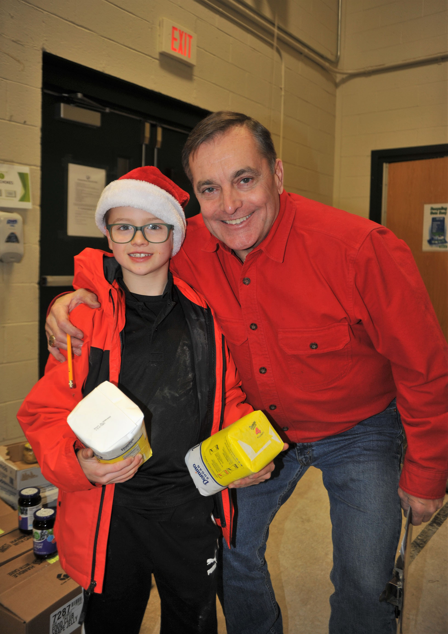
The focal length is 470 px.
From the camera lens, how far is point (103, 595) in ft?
3.90

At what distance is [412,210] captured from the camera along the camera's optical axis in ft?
14.4

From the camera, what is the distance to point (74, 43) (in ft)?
7.45

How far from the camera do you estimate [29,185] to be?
214 centimetres

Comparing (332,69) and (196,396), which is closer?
(196,396)

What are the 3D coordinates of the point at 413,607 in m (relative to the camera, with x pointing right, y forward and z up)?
(0.76, 1.89, -1.17)

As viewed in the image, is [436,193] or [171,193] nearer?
[171,193]

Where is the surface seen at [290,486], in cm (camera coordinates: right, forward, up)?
(22, 152, -55)

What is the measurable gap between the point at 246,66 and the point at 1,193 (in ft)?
7.22

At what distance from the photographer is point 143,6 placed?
8.50ft

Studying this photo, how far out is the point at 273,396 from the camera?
1430mm

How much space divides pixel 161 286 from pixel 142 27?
2.00 metres

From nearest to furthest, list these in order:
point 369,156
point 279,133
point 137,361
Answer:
point 137,361 < point 279,133 < point 369,156

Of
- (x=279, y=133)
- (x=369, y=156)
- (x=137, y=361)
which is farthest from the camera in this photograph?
(x=369, y=156)

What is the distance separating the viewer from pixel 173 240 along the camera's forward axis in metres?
1.39

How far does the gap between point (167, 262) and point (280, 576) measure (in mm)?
1524

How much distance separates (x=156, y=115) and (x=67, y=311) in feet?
6.60

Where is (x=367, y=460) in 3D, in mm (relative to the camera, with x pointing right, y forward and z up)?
(422, 1379, -423)

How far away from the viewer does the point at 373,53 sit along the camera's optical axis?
4.37 metres

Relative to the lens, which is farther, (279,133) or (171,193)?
(279,133)

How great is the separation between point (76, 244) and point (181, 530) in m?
1.75

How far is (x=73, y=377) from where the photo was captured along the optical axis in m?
1.13

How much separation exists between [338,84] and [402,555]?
447 centimetres
